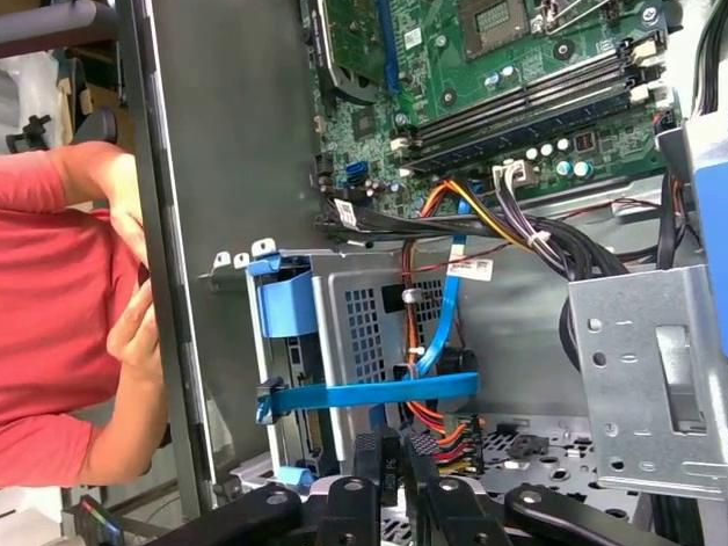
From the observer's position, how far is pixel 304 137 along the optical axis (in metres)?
0.372

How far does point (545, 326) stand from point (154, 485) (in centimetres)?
144.9

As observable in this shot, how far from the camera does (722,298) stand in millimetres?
108

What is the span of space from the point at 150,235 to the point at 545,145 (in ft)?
0.759

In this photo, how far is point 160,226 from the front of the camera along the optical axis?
0.827 feet

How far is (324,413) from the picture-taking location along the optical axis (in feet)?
0.724

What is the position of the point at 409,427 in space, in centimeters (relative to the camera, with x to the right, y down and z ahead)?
(2.6, 8.7, 25.9)

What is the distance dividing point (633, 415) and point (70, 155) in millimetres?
827

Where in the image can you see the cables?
(539,244)

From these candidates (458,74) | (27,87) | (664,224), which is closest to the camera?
(664,224)

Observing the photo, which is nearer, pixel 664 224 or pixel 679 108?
pixel 664 224

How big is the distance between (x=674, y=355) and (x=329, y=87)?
0.802 feet

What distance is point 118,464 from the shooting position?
67.1 cm

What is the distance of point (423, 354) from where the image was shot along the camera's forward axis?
0.270 m

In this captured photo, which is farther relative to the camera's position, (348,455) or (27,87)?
(27,87)

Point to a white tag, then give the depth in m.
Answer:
(470, 269), 0.263 m

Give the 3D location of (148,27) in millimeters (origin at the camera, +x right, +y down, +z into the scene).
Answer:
(-122, -139, 258)

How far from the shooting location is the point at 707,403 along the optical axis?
0.117m

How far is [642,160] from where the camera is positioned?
0.810ft
